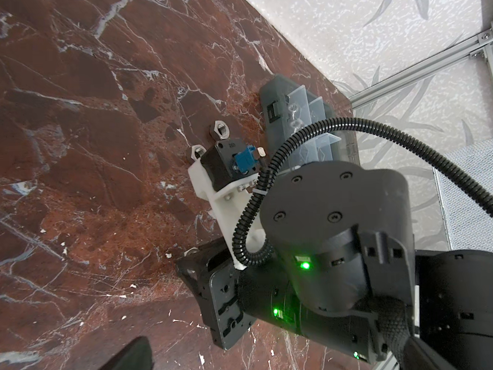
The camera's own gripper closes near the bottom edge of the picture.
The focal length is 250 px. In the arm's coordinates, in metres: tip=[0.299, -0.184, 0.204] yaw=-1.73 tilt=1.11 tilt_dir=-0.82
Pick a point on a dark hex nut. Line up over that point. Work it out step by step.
Dark hex nut: at (220, 129)
Where the gripper would land: (98, 324)
Error right in the image ≈ 0.100 m
Error up in the image ≈ 0.227 m
Image right, in the arm's axes = (cos(yaw), sin(yaw)) = (cos(-1.73), sin(-1.73)) = (-0.159, -0.987)
Image up, in the arm's axes = (-sin(yaw), cos(yaw)) = (0.987, -0.159)
Move = error right * image right + error up * image up = 0.100 * (-0.159, -0.987) + 0.227 * (0.987, -0.159) = (0.208, -0.135) m
New position = tip + move = (0.299, -0.184) + (0.208, -0.135) = (0.507, -0.319) m
Distance to move = sqrt(0.208^2 + (-0.135)^2) = 0.248 m
Lined up to begin with (within 0.02 m)? 0.248 >= 0.02, so no
